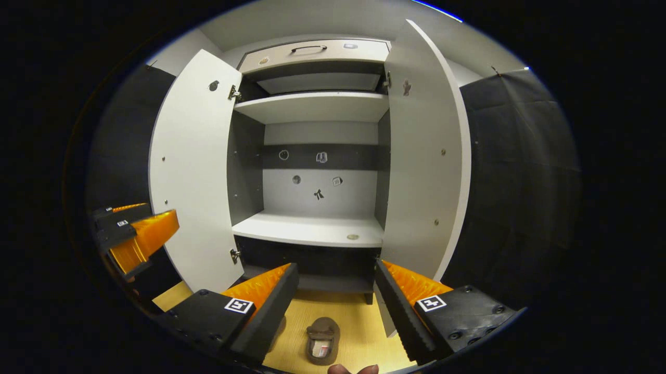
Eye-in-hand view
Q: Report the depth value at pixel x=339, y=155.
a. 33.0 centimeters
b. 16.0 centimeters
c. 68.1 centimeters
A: c
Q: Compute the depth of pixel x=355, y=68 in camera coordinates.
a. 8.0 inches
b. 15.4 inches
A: b
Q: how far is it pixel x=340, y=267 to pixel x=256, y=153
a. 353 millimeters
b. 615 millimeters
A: b
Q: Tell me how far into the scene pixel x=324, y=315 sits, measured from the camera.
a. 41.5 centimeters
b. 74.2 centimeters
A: a
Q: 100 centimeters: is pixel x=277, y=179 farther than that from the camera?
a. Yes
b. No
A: b
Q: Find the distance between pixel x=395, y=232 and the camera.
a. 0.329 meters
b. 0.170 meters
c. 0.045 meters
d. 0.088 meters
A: a
